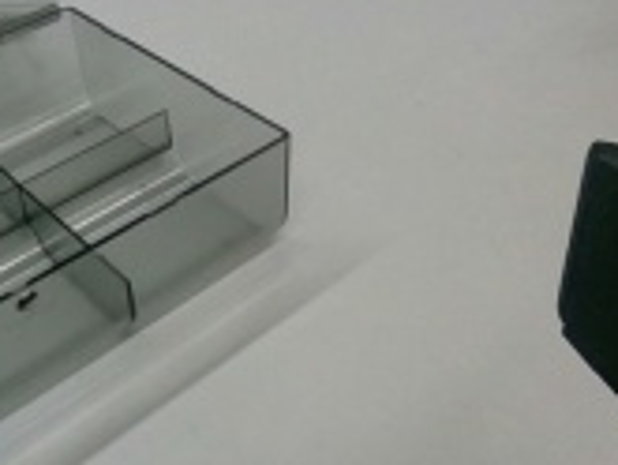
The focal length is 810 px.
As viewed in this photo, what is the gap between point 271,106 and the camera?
0.329 m

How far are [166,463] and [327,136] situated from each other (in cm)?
15.2

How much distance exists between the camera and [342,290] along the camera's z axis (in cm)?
25.2

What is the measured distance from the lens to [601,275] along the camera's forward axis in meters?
0.101

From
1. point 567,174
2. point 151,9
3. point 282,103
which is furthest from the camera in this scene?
point 151,9

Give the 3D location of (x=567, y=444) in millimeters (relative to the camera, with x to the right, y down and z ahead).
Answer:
(63, 53, 213)

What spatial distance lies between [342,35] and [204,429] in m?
0.219

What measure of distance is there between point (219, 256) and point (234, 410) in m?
0.049

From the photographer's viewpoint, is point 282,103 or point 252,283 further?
point 282,103

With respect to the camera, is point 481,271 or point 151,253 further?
point 481,271

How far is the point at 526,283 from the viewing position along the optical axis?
257 millimetres

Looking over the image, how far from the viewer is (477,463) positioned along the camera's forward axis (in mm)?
208

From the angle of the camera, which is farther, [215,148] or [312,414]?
[215,148]

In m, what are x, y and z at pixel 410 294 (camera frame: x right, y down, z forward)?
(0.029, 0.019, 0.252)

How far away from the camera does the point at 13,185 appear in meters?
0.251

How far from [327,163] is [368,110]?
3.9cm

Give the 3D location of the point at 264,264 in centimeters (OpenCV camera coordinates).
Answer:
(-1.5, 1.0, 26.0)

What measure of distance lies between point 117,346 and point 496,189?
0.463 feet

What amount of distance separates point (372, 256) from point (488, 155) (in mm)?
70

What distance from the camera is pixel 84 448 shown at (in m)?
0.206

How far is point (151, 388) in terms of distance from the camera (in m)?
0.221

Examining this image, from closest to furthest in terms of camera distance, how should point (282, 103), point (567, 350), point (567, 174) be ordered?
point (567, 350), point (567, 174), point (282, 103)

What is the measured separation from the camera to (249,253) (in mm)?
264
